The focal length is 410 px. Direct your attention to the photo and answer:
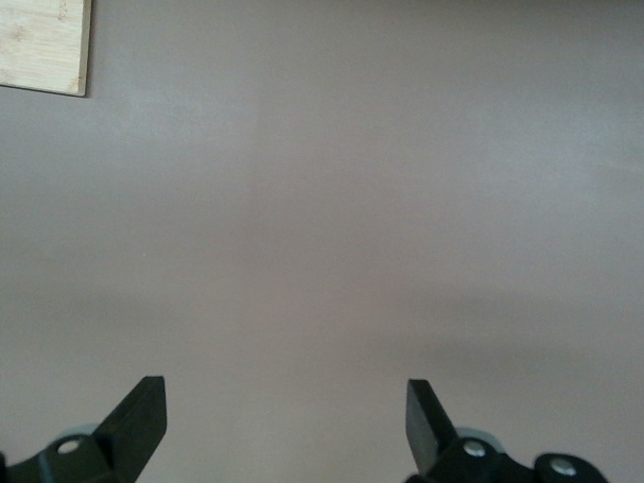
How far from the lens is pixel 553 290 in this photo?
575 millimetres

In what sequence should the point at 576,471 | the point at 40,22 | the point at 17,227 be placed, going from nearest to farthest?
the point at 576,471
the point at 40,22
the point at 17,227

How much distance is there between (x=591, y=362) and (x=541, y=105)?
0.369 meters

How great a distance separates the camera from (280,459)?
61.5 cm

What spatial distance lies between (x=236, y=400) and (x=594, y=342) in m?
0.523

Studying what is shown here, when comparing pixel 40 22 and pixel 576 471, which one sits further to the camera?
pixel 40 22

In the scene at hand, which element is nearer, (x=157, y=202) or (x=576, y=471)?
(x=576, y=471)

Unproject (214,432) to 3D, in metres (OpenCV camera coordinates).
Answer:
(-0.160, 0.285, 0.610)

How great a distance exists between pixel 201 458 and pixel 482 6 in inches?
29.33

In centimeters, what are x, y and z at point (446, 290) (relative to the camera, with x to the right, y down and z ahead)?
(17.3, 6.8, 57.6)

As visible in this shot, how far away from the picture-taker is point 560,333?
583 mm

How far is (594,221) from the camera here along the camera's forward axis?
1.841 feet

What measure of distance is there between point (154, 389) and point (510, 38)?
1.916 feet

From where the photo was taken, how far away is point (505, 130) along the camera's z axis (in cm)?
54.5

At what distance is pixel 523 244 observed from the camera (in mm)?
566

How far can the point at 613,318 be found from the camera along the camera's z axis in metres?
0.580

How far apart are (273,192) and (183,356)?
27.1 centimetres

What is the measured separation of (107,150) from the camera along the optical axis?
55.2cm

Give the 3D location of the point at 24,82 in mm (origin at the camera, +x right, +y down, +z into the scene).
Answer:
(-393, -210, 532)

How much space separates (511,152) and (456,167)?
7.6 centimetres

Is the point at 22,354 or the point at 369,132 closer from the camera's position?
the point at 369,132

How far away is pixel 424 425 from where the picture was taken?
12.3 centimetres

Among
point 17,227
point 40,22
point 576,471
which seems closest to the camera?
point 576,471
